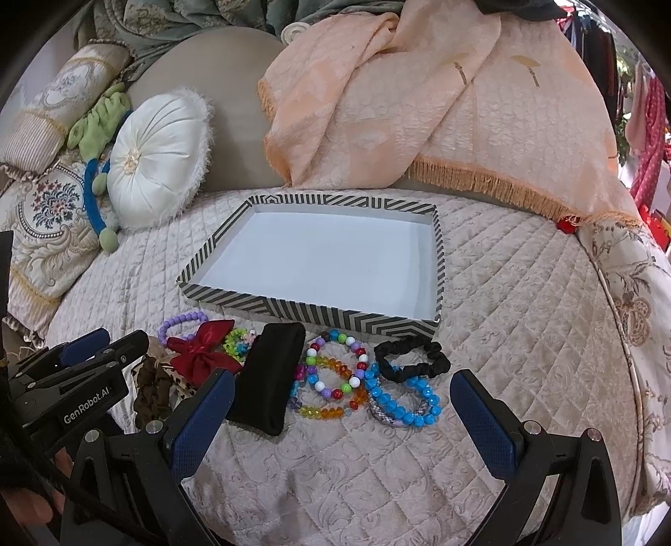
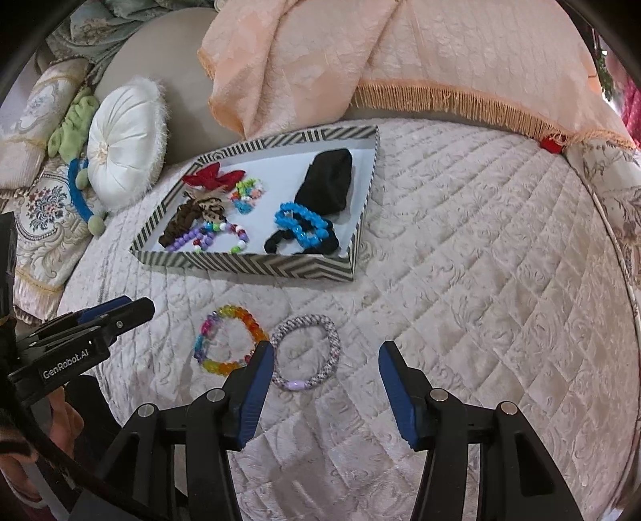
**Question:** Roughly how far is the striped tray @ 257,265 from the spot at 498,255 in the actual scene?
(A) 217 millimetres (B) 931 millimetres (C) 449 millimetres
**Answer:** (A)

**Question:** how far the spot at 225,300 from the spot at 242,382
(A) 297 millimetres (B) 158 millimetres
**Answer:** (B)

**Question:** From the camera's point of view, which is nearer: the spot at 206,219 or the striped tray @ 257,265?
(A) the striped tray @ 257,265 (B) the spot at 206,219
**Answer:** (A)

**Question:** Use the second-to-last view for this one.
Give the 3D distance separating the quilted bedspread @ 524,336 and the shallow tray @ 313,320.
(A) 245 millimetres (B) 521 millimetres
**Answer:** (A)

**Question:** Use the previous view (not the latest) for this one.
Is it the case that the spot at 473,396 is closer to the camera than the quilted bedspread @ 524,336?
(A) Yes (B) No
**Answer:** (A)

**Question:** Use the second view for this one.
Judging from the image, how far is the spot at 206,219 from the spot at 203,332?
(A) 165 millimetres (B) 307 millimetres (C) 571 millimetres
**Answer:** (A)

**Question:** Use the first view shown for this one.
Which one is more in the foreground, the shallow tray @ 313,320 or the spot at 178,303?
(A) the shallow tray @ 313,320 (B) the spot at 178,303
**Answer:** (A)

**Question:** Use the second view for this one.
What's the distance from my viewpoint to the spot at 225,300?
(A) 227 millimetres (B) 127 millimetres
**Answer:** (A)

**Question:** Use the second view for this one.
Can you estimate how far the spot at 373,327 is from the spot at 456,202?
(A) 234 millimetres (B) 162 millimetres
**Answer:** (B)

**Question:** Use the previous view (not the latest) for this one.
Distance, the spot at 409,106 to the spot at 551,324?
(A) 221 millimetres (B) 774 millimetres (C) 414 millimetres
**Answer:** (C)

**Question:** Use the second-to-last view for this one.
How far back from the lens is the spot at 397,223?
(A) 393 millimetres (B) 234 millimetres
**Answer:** (A)

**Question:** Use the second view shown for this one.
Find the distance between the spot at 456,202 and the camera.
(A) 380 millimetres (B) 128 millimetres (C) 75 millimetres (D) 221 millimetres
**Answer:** (D)

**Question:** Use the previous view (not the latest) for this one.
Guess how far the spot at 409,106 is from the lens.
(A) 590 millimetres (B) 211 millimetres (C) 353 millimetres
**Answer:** (C)

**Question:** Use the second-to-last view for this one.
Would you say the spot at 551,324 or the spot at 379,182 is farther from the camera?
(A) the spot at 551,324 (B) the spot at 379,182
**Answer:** (B)

